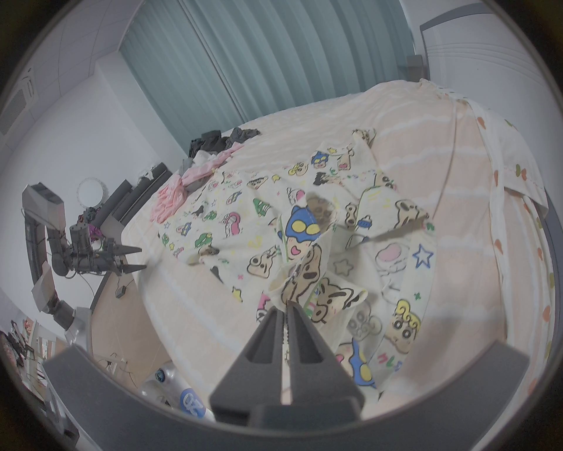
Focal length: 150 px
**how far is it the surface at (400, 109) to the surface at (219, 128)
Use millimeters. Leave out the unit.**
2098

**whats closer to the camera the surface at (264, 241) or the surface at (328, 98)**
surface at (264, 241)

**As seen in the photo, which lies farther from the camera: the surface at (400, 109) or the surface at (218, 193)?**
surface at (218, 193)

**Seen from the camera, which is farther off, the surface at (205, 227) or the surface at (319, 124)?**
surface at (319, 124)

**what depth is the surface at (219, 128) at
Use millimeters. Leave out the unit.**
1694

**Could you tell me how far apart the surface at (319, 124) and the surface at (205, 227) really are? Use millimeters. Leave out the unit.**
506

